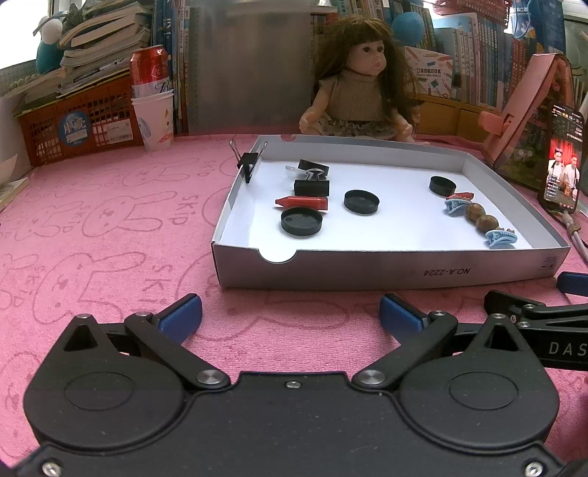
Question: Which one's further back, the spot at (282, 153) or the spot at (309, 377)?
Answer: the spot at (282, 153)

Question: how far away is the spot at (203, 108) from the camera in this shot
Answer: 45.6cm

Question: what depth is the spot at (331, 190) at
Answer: 28.4cm

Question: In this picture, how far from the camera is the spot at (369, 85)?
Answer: 38.5cm

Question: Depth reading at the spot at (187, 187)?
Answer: 29.2cm

